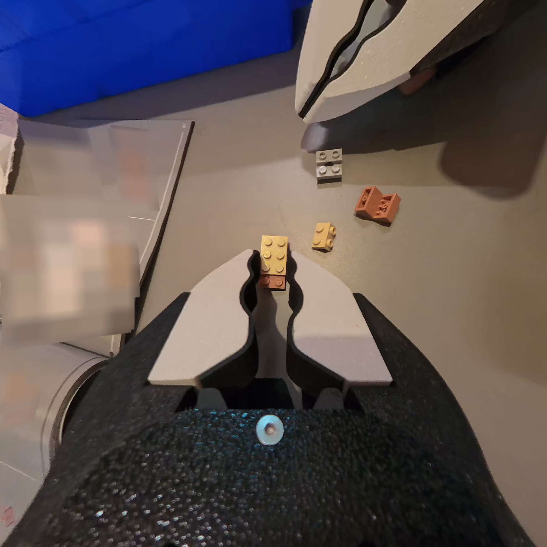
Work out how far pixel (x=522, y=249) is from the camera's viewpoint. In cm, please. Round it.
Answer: 12 cm.
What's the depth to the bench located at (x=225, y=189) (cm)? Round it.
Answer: 17 cm.
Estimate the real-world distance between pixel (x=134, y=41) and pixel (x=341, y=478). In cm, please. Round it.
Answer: 26 cm.
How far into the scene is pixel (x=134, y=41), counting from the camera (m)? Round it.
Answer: 0.16 m.
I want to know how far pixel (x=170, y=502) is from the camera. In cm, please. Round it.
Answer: 4 cm.
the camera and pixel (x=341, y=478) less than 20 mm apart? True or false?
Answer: False.
